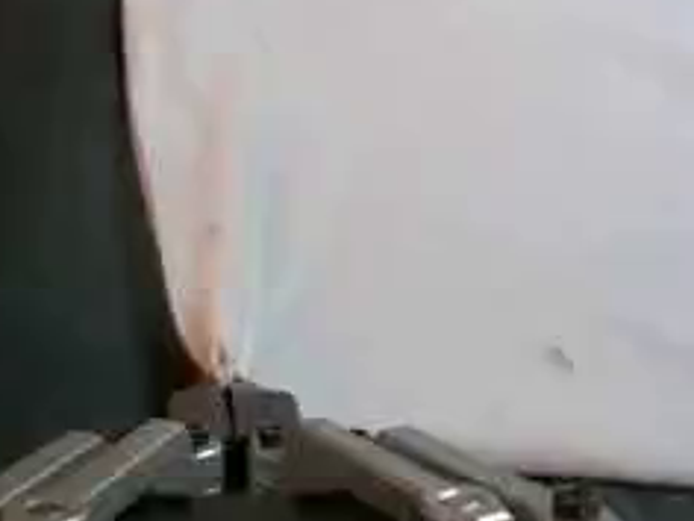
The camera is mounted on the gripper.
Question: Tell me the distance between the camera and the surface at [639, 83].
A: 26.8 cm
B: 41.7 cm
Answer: B

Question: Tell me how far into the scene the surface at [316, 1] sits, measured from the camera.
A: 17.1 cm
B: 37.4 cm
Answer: B

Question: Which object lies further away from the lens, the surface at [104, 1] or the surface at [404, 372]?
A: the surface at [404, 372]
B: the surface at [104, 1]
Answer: B

